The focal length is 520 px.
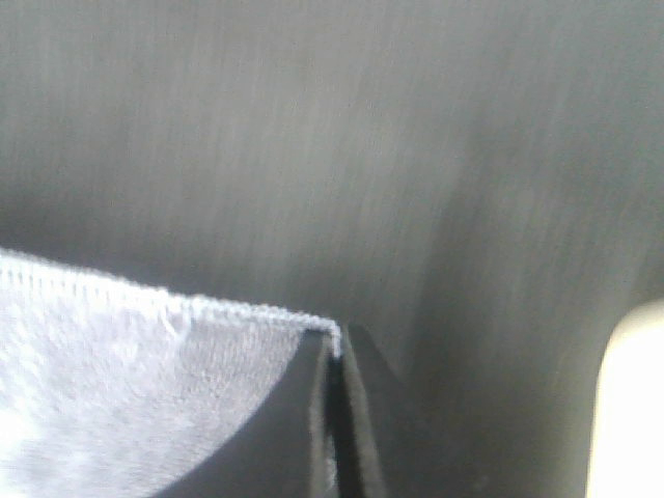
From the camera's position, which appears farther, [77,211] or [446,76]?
[446,76]

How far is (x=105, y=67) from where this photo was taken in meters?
0.24

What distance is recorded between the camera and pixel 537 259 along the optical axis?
269 millimetres

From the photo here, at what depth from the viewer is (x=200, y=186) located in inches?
9.42

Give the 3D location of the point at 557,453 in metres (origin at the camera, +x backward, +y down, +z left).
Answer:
(-0.242, 0.103, -0.104)

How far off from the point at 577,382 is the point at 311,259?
14.2cm

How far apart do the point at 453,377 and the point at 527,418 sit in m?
0.04

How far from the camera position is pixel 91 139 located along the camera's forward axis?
0.23 m

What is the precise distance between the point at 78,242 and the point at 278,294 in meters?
0.09

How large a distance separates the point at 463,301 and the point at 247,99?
145 millimetres

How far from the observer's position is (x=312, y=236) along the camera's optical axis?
245mm

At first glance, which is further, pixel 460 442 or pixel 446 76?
pixel 446 76

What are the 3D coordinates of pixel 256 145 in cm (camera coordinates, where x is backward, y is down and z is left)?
(-25.0, -4.1, 3.6)

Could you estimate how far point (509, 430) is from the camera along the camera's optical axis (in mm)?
241

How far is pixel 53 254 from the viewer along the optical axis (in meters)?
0.22

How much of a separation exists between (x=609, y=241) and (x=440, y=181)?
96 mm

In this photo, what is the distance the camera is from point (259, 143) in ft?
0.82

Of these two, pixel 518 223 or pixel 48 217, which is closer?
pixel 48 217

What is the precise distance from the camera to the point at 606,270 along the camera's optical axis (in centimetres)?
27.3

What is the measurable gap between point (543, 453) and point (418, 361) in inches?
2.81

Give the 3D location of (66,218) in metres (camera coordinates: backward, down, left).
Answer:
(-0.222, -0.005, 0.112)
